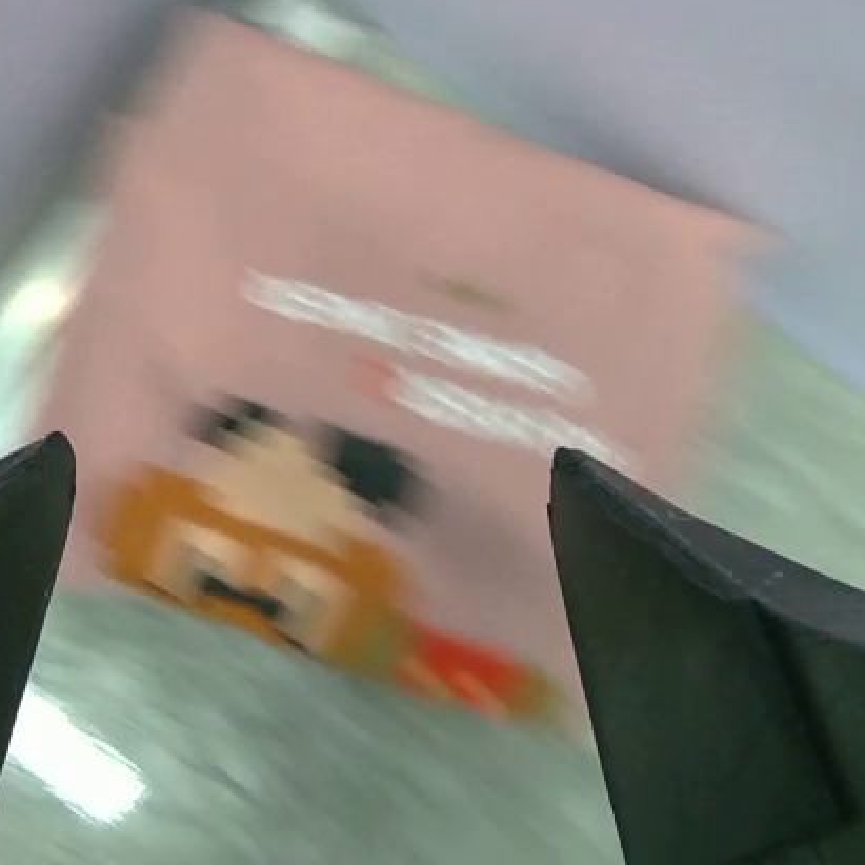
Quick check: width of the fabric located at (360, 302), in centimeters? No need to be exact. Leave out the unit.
25
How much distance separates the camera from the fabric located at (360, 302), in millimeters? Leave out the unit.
330
